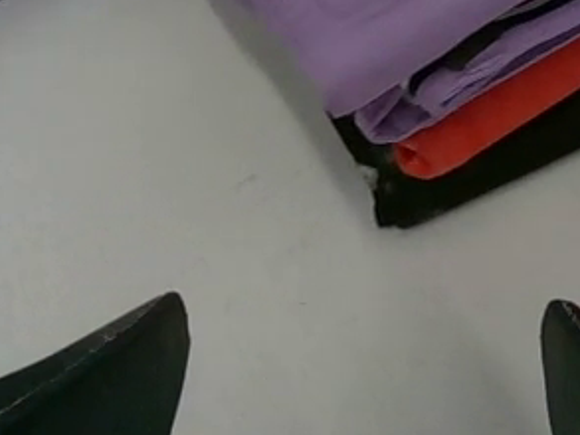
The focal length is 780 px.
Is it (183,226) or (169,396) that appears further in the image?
(183,226)

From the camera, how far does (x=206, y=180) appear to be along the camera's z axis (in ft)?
1.159

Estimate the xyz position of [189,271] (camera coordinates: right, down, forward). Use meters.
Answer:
(-0.041, 0.023, 0.329)

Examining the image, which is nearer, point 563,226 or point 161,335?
point 161,335

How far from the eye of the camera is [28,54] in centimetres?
44.6

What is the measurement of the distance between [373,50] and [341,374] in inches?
4.80

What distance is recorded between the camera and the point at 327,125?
34.9cm

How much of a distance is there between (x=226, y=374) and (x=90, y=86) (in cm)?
19.0

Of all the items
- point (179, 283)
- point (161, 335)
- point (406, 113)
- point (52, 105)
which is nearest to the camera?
point (161, 335)

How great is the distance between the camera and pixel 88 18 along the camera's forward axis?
1.469 feet

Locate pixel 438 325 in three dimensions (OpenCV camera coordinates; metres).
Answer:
(0.054, 0.039, 0.279)

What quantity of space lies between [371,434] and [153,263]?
124mm

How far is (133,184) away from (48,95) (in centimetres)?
9.0

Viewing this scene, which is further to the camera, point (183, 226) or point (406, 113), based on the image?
point (183, 226)

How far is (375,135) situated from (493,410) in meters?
0.101

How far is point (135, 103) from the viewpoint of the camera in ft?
1.301

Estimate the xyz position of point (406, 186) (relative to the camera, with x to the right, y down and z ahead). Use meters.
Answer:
(0.045, -0.012, 0.294)

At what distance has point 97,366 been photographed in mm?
111

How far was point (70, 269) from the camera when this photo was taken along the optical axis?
35.1 cm

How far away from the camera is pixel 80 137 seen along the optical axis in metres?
0.396

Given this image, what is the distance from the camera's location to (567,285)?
270 mm

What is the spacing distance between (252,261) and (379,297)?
0.058 meters

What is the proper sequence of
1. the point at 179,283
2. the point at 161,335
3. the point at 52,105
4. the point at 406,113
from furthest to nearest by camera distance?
1. the point at 52,105
2. the point at 179,283
3. the point at 406,113
4. the point at 161,335
